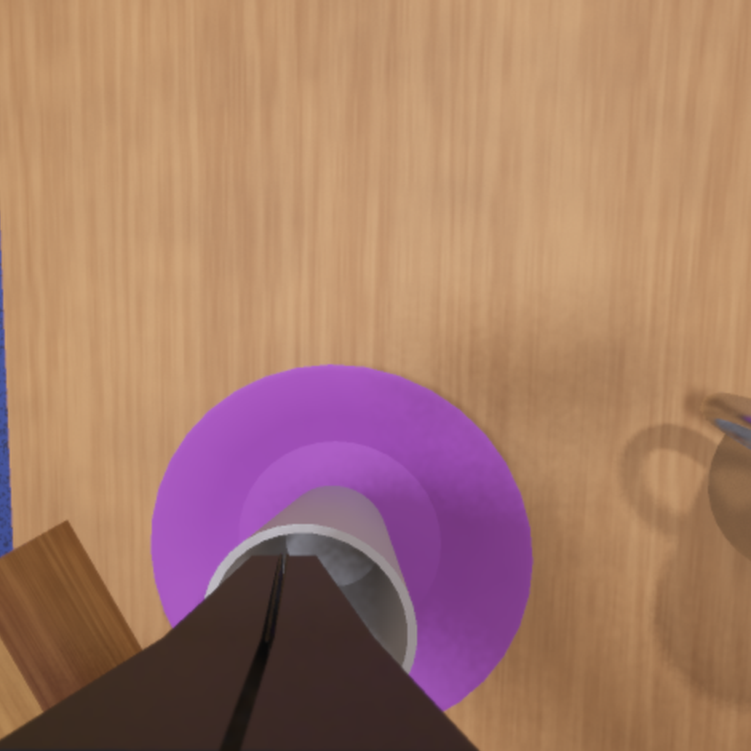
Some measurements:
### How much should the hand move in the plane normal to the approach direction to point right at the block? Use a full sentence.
Centering the claw on the block means moving it 118 millimeters to the left and 80 millimeters down.

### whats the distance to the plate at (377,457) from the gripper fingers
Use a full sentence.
The plate is located 159 millimeters from the end effector's fingertips.

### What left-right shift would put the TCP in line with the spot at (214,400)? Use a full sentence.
To line the gripper up with the spot at (214,400), it needs to move 46 millimeters to the left.

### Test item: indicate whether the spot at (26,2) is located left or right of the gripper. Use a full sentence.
To grasp the spot at (26,2), the jaws have to slide left.

